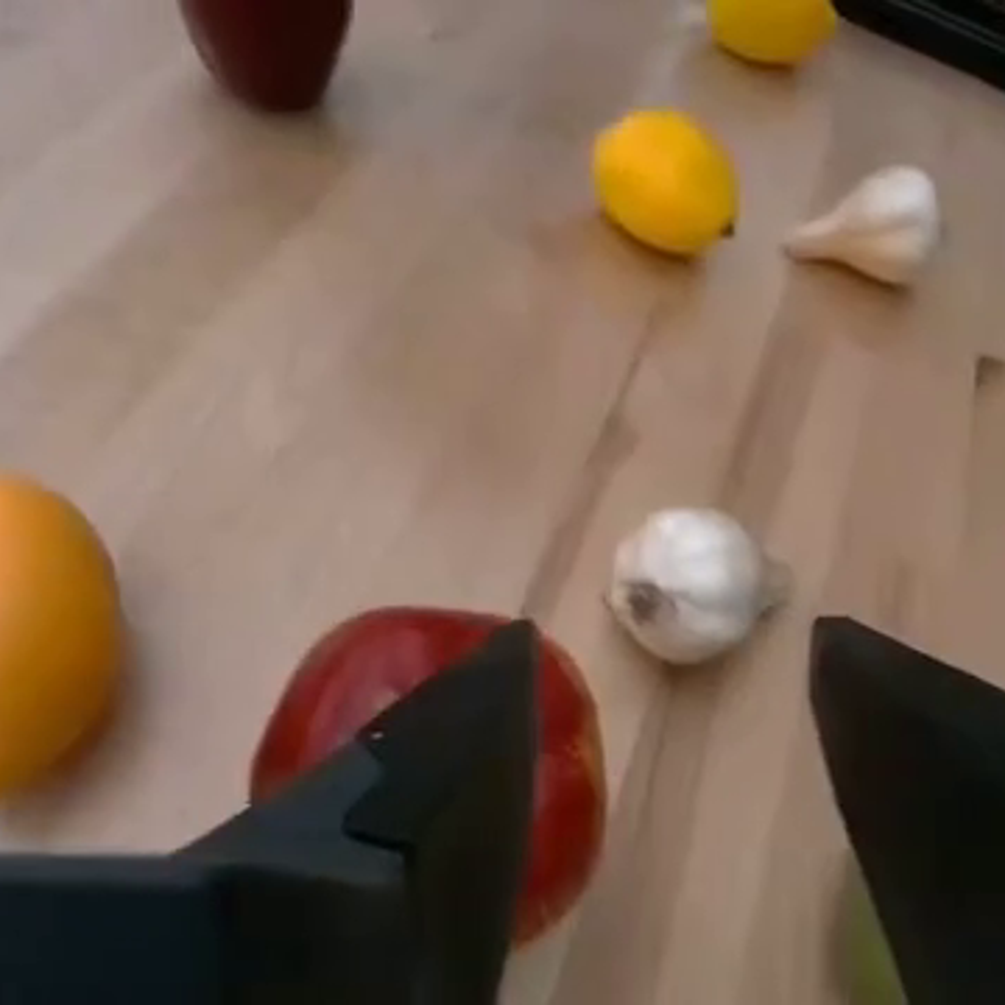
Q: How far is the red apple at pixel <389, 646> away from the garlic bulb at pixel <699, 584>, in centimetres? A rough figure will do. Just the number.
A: 10
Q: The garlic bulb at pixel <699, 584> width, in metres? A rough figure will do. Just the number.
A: 0.04
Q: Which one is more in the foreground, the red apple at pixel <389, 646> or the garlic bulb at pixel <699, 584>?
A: red apple
